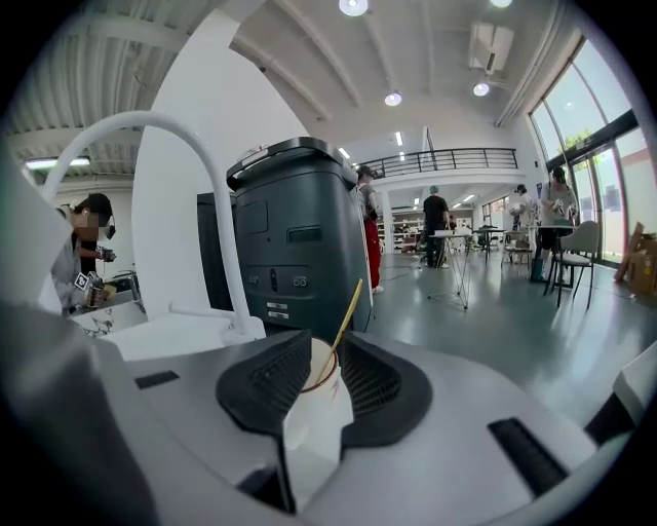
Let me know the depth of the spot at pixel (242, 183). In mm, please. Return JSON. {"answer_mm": 593}
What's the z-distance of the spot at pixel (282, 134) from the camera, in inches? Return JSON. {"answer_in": 76.1}
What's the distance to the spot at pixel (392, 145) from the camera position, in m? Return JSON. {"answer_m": 4.481}
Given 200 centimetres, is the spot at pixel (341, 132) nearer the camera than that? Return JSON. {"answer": false}
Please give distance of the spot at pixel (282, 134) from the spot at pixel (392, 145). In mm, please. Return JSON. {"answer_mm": 4382}
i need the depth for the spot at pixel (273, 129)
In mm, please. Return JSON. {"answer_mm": 1772}
